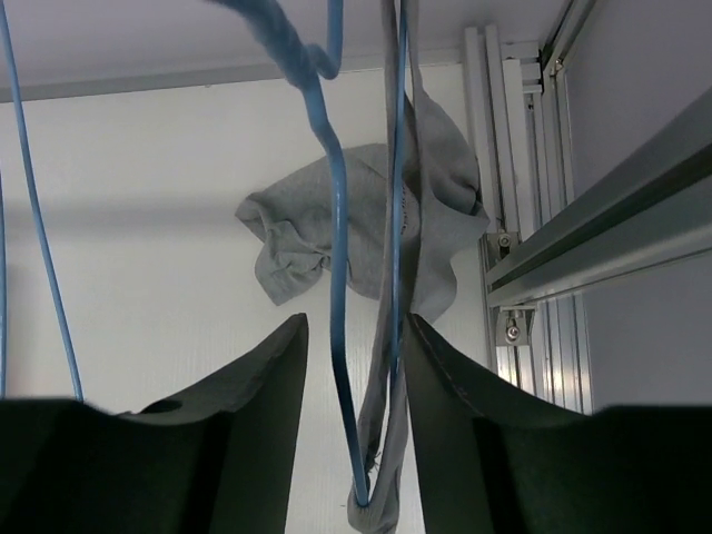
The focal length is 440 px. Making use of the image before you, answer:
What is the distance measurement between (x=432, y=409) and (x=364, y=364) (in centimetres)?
41.0

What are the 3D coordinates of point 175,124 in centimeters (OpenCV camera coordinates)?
(-24.3, -19.8, 57.5)

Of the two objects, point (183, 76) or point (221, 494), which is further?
point (183, 76)

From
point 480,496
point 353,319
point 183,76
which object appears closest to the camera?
point 480,496

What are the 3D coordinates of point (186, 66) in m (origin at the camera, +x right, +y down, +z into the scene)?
(-0.231, -0.279, 0.582)

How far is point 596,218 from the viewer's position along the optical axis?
0.192 meters

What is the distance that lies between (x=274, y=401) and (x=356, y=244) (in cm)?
41.5

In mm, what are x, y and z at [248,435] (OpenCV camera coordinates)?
(-19, 28, 75)

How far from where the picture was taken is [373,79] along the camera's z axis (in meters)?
0.549

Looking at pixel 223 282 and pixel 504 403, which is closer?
pixel 504 403

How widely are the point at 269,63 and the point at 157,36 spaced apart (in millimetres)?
138

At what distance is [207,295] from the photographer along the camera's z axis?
20.98 inches

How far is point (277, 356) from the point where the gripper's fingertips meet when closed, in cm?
5.0

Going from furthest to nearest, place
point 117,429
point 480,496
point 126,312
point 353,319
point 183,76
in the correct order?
point 183,76, point 126,312, point 353,319, point 480,496, point 117,429

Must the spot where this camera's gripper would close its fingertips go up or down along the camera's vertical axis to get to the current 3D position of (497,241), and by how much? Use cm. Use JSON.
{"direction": "up", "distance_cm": 5.0}

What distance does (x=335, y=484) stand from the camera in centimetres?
48.1

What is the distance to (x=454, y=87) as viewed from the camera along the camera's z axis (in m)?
0.534

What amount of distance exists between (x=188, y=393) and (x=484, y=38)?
549 millimetres

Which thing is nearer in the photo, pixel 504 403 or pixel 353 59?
pixel 504 403

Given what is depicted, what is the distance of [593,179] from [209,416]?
1.684 feet

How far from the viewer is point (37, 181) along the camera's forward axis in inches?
23.15

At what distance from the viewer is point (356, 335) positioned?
503 mm

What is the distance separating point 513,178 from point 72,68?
0.597 m

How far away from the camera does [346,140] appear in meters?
0.541

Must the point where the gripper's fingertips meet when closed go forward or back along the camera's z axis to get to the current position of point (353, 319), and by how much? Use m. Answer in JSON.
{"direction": "forward", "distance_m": 0.357}

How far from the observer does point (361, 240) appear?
50.5 centimetres

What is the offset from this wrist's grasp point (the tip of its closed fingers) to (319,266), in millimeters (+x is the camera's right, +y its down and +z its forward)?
(-42, -25, 361)
